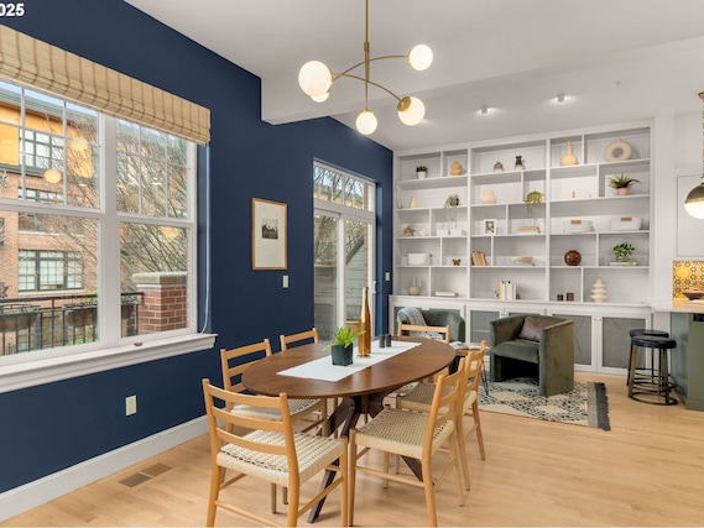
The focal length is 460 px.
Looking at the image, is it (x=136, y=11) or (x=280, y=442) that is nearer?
(x=280, y=442)

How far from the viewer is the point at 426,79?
3296 mm

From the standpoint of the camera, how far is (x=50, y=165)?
2643 mm

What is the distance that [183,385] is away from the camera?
3.32m

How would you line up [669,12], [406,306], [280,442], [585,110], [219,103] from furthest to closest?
1. [406,306]
2. [585,110]
3. [219,103]
4. [669,12]
5. [280,442]

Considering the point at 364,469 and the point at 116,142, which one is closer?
the point at 364,469

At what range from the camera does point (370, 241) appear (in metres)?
6.33

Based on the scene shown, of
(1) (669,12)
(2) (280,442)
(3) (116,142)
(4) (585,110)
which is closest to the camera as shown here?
(2) (280,442)

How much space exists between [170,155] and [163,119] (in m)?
0.36

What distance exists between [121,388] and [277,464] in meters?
1.50

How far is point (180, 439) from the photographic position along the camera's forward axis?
10.7ft

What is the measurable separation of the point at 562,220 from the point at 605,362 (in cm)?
182

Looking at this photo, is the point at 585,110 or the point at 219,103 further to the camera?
the point at 585,110

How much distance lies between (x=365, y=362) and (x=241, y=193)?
1960 millimetres

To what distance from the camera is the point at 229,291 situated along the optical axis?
3718 mm

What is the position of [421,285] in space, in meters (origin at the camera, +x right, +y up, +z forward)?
(1.03, -0.31, 6.78)

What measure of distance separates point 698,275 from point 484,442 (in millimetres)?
3535

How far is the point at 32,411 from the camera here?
2.46m

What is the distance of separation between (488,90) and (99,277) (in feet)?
11.7

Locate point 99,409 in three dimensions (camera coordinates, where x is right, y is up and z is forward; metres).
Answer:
(-1.50, -0.87, 2.77)

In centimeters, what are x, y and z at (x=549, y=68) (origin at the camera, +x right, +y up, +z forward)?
(127, 126, 292)

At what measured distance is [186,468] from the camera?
291 centimetres

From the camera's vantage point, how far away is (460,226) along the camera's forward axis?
649 centimetres
